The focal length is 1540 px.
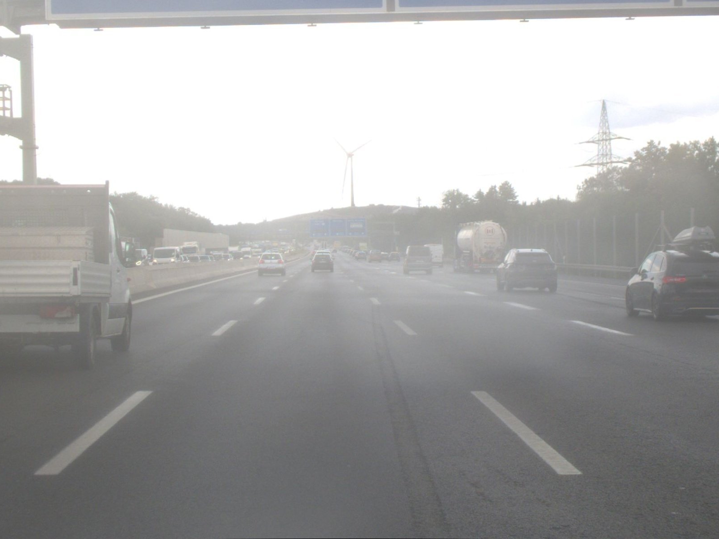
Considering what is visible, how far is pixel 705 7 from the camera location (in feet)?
88.8

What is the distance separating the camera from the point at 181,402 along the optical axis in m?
15.4

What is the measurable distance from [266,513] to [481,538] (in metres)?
1.38

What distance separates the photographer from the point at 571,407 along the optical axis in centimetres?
1519

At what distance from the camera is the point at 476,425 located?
44.2ft

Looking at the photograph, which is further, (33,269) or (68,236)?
(68,236)

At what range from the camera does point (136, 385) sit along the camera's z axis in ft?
58.2

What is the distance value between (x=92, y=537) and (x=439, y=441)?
4.63 meters

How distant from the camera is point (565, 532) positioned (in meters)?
8.54

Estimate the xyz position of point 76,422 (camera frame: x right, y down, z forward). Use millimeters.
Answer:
(-2512, 1352, 13633)

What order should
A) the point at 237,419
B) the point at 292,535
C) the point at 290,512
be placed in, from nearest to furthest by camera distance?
the point at 292,535
the point at 290,512
the point at 237,419

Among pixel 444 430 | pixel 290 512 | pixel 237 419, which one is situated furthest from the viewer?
pixel 237 419

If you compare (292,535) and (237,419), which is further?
(237,419)

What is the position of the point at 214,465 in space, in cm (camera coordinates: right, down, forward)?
(-105, 141, 1115)

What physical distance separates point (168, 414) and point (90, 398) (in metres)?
2.03

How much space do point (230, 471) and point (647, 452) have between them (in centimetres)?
321

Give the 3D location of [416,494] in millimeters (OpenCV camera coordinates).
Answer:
(361, 1412, 9712)

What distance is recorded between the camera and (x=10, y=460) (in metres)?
11.2

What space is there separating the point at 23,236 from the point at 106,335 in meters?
1.92

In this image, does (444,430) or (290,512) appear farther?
(444,430)

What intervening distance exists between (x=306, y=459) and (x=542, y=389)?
634cm

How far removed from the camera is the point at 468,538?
823cm

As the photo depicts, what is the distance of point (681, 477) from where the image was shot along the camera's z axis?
34.3ft
